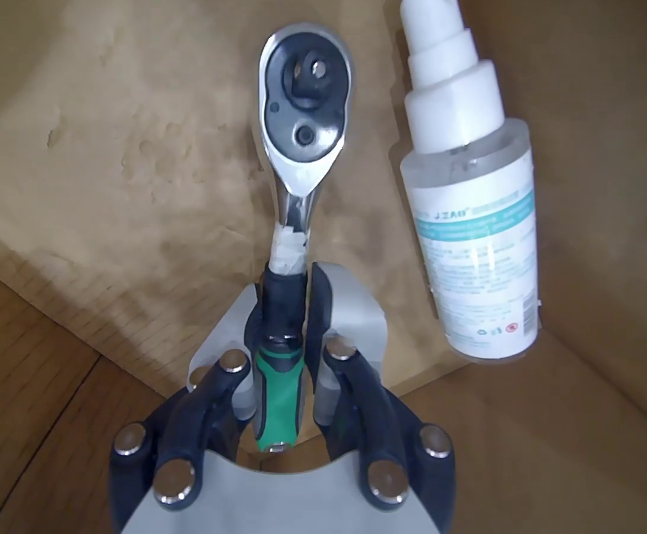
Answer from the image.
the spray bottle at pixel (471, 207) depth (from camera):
9 centimetres
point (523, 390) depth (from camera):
16 centimetres
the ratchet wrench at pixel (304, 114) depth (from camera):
8 centimetres
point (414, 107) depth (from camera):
9 centimetres
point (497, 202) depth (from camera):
9 centimetres
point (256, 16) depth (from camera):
9 centimetres
